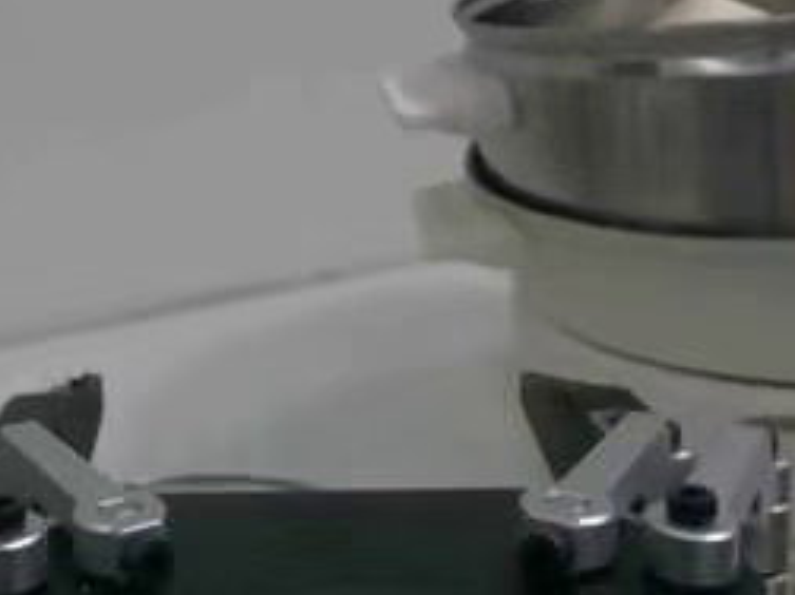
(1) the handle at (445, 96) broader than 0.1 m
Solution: nope
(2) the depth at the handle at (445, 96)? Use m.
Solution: 0.426 m
